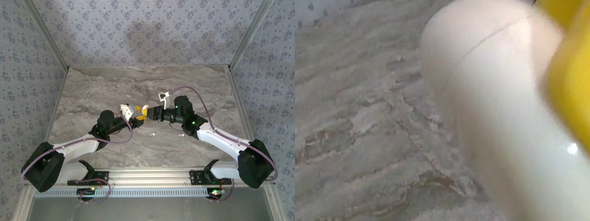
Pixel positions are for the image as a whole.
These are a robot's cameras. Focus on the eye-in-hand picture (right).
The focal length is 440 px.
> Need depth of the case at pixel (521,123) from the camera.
5.9 centimetres.
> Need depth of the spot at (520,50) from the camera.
6.1 centimetres.
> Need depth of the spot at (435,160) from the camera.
40.8 centimetres.
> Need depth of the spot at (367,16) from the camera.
68.8 centimetres.
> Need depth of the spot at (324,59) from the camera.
58.1 centimetres.
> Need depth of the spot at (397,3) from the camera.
72.2 centimetres.
